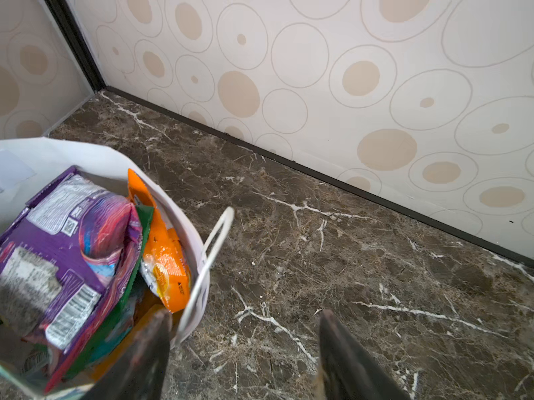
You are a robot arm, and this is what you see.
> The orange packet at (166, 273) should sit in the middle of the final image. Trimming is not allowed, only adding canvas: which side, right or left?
left
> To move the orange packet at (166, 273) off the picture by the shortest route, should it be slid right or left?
left
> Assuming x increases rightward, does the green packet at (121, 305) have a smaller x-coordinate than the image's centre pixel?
yes
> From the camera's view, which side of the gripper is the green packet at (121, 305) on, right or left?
left
